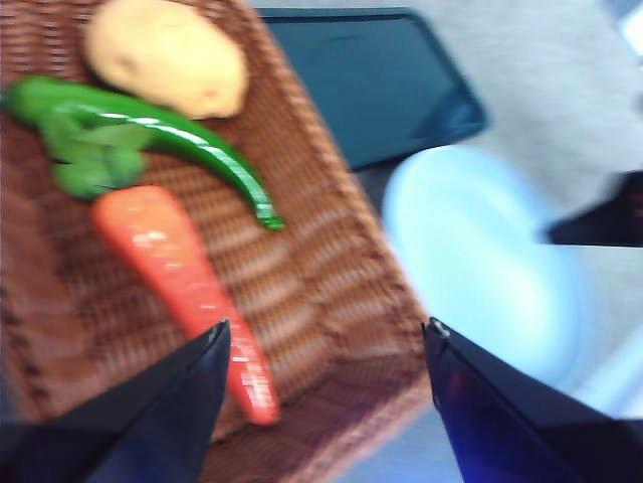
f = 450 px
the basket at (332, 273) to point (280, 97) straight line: 11.7 cm
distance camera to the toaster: Not in this picture
